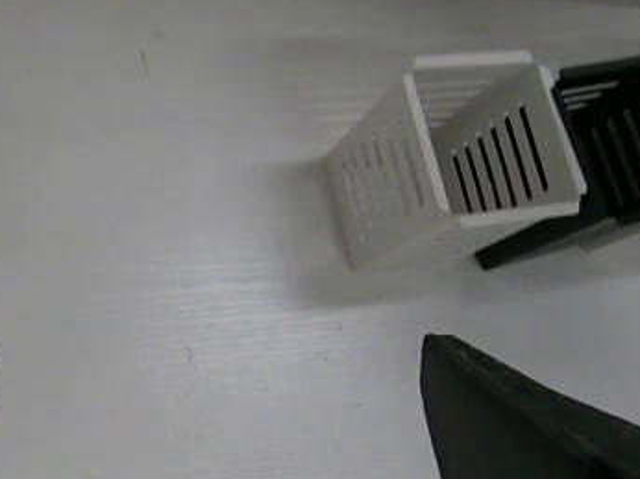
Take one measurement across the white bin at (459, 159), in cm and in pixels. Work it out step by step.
True size ≈ 12.2 cm
Opposite edges: (336, 191), (560, 120)
Size in pixels = √((560 - 336)² + (191 - 120)²) = 235 px
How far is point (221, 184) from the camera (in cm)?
41.7
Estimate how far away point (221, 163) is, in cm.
42.0
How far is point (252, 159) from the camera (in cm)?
42.6
